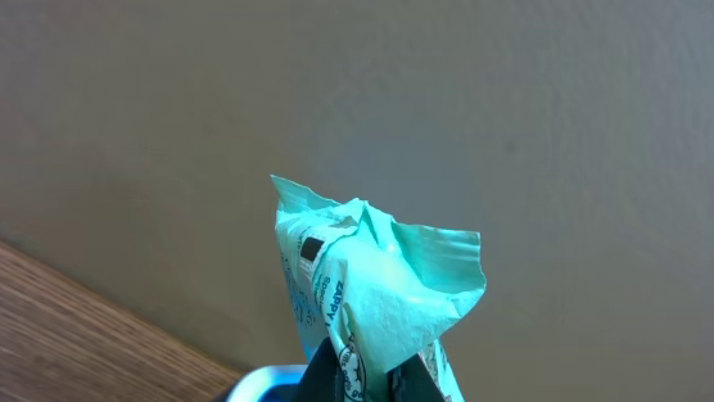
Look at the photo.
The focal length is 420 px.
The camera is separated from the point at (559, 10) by 17 cm.
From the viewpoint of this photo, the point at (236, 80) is 18 cm away.
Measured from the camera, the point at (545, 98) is 18 cm away.
